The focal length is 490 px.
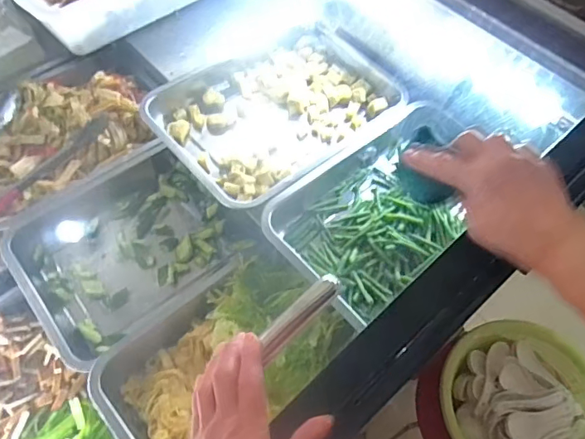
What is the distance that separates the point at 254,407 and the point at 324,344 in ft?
0.736

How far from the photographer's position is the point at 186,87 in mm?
784

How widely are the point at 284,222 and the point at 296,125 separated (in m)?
0.187

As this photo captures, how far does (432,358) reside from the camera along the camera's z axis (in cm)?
82.7

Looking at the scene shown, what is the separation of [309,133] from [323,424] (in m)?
0.486

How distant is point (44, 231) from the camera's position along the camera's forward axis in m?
0.733

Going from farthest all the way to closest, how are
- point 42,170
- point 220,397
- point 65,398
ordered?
point 42,170
point 65,398
point 220,397

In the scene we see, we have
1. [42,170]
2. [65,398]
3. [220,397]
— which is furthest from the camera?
[42,170]

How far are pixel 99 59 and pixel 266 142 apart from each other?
1.265ft

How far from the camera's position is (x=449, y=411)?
0.792 meters

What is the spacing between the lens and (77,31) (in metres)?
0.802

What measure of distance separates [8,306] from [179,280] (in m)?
0.278

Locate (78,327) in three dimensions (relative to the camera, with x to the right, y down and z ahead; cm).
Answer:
(-29.2, 14.7, 67.2)

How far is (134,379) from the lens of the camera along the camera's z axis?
24.80 inches

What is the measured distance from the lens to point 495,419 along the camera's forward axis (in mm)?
806

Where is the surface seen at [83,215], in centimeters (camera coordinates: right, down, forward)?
(-32.1, -0.6, 75.8)

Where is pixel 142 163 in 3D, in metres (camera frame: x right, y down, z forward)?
(-0.242, -0.090, 0.794)

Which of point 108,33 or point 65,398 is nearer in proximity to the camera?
point 65,398

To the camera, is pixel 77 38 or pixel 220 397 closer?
pixel 220 397

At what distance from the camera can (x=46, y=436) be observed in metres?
0.675

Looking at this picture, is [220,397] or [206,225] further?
[206,225]

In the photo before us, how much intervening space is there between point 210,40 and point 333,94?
0.257m

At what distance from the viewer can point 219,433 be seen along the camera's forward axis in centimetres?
38.1
